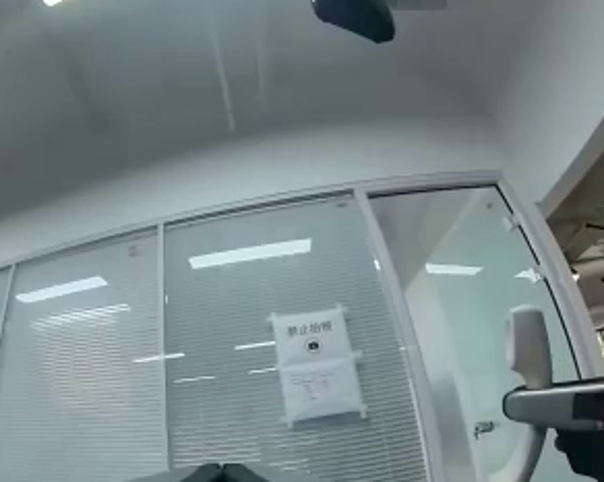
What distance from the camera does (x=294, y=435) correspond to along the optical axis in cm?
106.0

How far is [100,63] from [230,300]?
185.9 cm

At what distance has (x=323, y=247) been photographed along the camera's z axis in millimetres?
1535

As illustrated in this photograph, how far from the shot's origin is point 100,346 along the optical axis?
1.20 metres

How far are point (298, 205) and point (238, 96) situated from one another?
110.1 centimetres

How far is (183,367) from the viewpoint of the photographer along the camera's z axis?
1176 mm

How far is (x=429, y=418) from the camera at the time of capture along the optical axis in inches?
44.04

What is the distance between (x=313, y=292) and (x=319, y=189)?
1.929 ft

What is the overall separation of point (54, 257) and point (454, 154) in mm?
2475

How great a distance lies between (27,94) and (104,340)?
1.93m

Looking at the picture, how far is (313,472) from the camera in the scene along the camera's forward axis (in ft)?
3.23

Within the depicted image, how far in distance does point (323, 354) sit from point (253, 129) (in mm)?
1454

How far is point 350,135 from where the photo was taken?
196.9cm

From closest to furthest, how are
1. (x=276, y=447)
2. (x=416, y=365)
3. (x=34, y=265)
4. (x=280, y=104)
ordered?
(x=276, y=447)
(x=416, y=365)
(x=34, y=265)
(x=280, y=104)

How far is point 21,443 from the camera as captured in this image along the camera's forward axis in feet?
2.88

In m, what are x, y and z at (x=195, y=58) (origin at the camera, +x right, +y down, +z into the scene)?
(-0.655, -1.273, 1.972)

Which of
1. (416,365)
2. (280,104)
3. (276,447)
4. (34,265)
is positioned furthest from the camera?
(280,104)

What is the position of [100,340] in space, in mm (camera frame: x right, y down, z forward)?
(-950, 449, 1215)

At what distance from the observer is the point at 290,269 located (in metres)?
1.46

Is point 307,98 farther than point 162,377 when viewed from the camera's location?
Yes

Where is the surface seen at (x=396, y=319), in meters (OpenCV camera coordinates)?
(0.421, 0.331, 1.355)

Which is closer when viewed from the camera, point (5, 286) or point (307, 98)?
point (5, 286)

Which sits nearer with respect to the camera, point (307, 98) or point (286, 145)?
point (286, 145)
